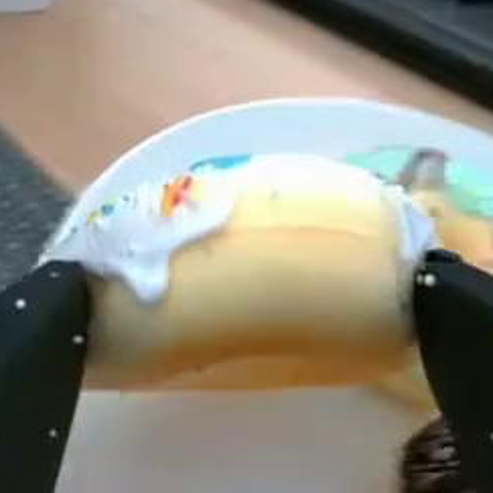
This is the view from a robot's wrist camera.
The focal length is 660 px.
What does the donut at <250, 258> measure across? The real width of the donut at <250, 258> is roughly 1.9 inches.
I'd like to know which is nearer the camera: the donut at <250, 258> or the white plate at <181, 457>. From the camera's viewpoint, the closer of the donut at <250, 258> and the white plate at <181, 457> is the donut.
Distance between the donut at <250, 258> and the white plate at <181, 457> please The 3D distance between the donut at <250, 258> and the white plate at <181, 457> comes to 3.1 inches.
